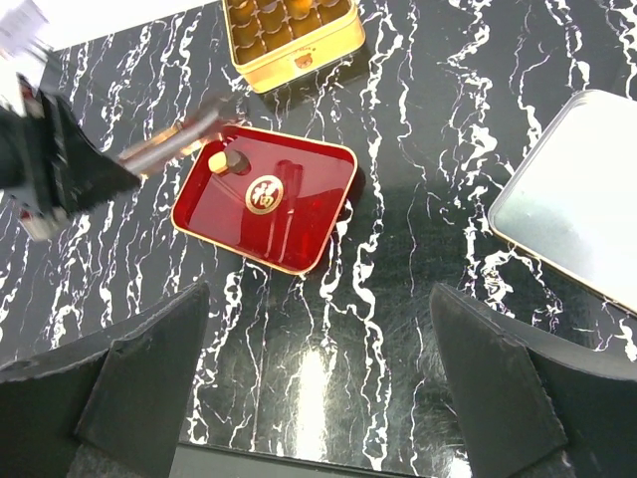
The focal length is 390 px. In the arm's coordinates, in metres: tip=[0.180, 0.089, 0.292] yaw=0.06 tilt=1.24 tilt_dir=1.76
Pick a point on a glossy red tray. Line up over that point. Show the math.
Glossy red tray: pixel (271, 213)
Where the gripper would land: (421, 349)
Error right in the picture ≈ -0.173 m
Error up in the picture ≈ 0.177 m
Picture right, in the arm's axes = (cos(yaw), sin(yaw)) = (cos(0.06), sin(0.06)) = (0.998, 0.060)
Picture up, in the arm's axes = (-sin(yaw), cos(yaw)) = (-0.060, 0.998)
Move = error right * picture right + error up * picture up = -0.173 * (0.998, 0.060) + 0.177 * (-0.060, 0.998) = (-0.183, 0.166) m
Target = tip + move = (0.180, 0.089) + (-0.183, 0.166) = (-0.003, 0.255) m
Length of the move = sqrt((-0.183)^2 + 0.166^2) = 0.247 m
Lined up already (within 0.02 m)? 0.247 >= 0.02, so no
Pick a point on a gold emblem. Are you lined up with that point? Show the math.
Gold emblem: pixel (264, 194)
Where the gripper would land: (421, 349)
Error right in the picture ≈ -0.184 m
Error up in the picture ≈ 0.205 m
Picture right, in the arm's axes = (cos(yaw), sin(yaw)) = (cos(0.06), sin(0.06)) = (0.998, 0.060)
Picture up, in the arm's axes = (-sin(yaw), cos(yaw)) = (-0.060, 0.998)
Move = error right * picture right + error up * picture up = -0.184 * (0.998, 0.060) + 0.205 * (-0.060, 0.998) = (-0.196, 0.194) m
Target = tip + move = (0.180, 0.089) + (-0.196, 0.194) = (-0.016, 0.283) m
Length of the move = sqrt((-0.196)^2 + 0.194^2) = 0.276 m
Lined up (within 0.02 m)? 0.276 >= 0.02, so no
